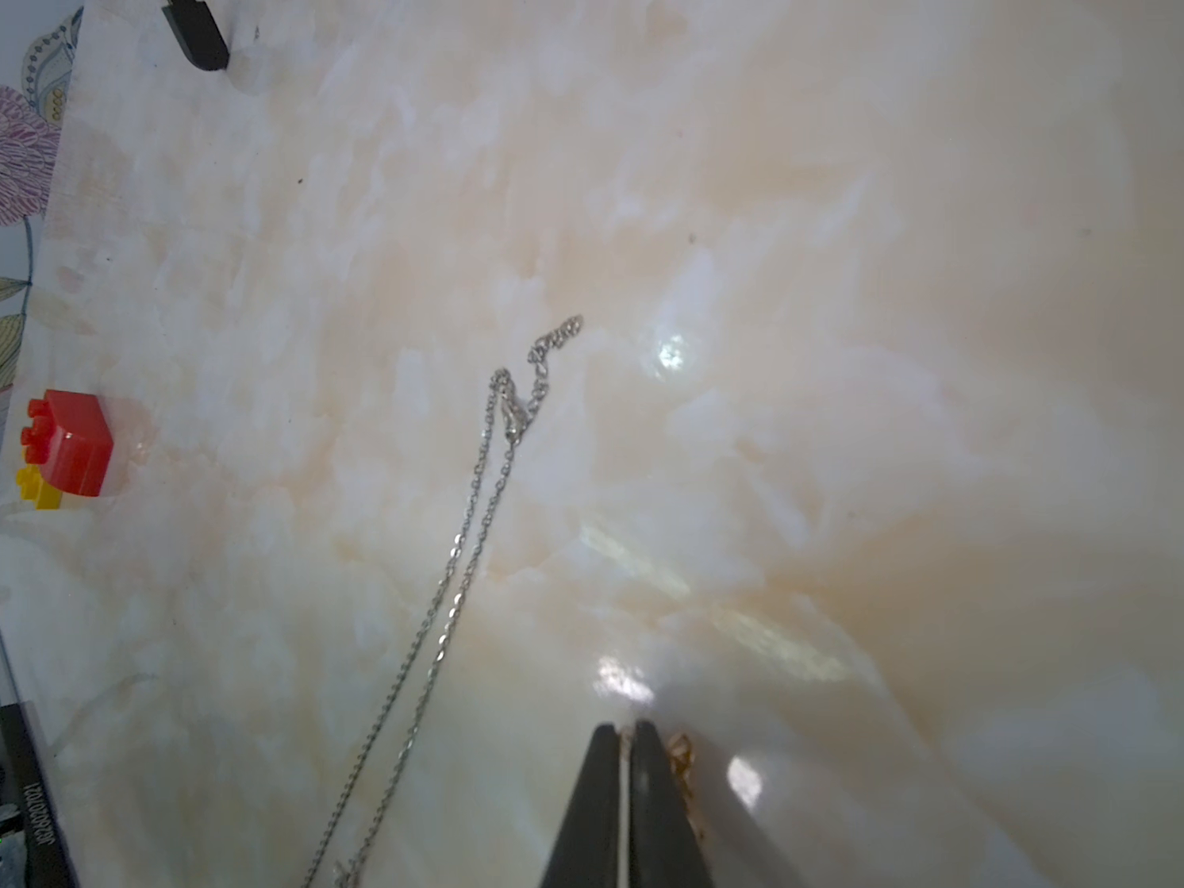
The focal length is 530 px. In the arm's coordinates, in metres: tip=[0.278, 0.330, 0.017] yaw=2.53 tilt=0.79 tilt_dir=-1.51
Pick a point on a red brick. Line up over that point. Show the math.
Red brick: at (72, 449)
Where the gripper would land: (641, 749)
Offset right in the picture ≈ -0.319 m
Offset up in the picture ≈ 0.074 m
Picture right, in the arm's axes = (cos(yaw), sin(yaw)) = (cos(2.53), sin(2.53)) = (-0.819, 0.574)
Picture up, in the arm's axes = (-sin(yaw), cos(yaw)) = (-0.574, -0.819)
Move = offset right × picture right + offset up × picture up = -0.319 × (-0.819, 0.574) + 0.074 × (-0.574, -0.819) = (0.219, -0.244) m
Goal = tip + move = (0.278, 0.330) + (0.219, -0.244) = (0.497, 0.086) m
Distance to move = √(0.219² + (-0.244)²) = 0.328 m
Lined up before the move (within 0.02 m)? 0.328 ≥ 0.02, so no
